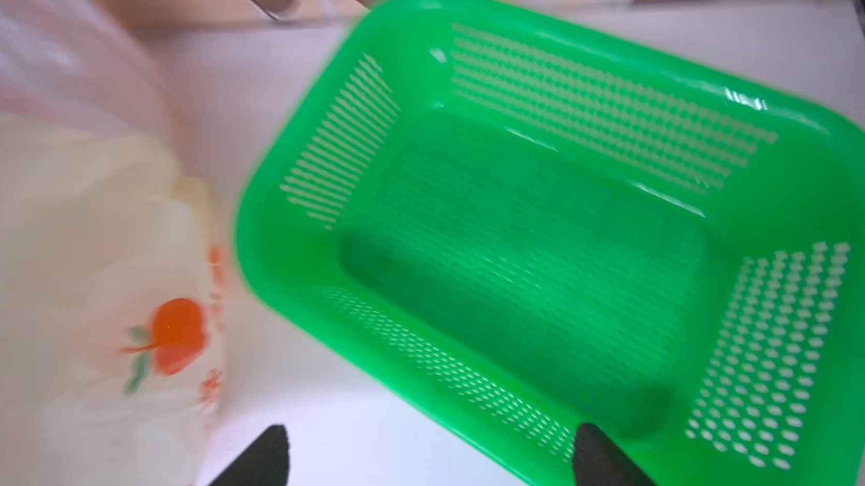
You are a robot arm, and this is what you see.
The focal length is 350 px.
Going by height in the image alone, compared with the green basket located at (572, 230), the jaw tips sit lower.
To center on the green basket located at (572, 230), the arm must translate right.
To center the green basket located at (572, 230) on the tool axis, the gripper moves 13 cm right and 4 cm down.
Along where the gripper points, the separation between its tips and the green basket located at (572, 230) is 22 cm.
